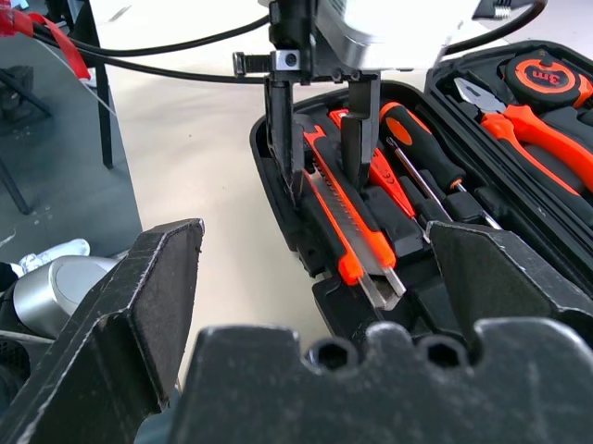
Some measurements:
What's the distance from my viewpoint to the screwdriver at (427, 161)?
[A] 121 millimeters
[B] 495 millimeters
[C] 1001 millimeters
[D] 245 millimeters
[D]
What's the distance from my viewpoint to the spot at (18, 315)?
[A] 329 millimeters
[B] 40 millimeters
[C] 81 millimeters
[D] 164 millimeters
[A]
What's the distance from my viewpoint to the spot at (313, 99)?
[A] 532 millimeters
[B] 135 millimeters
[C] 268 millimeters
[D] 68 millimeters
[C]
What's the distance from my viewpoint to the spot at (361, 154)?
[A] 211 millimeters
[B] 102 millimeters
[A]
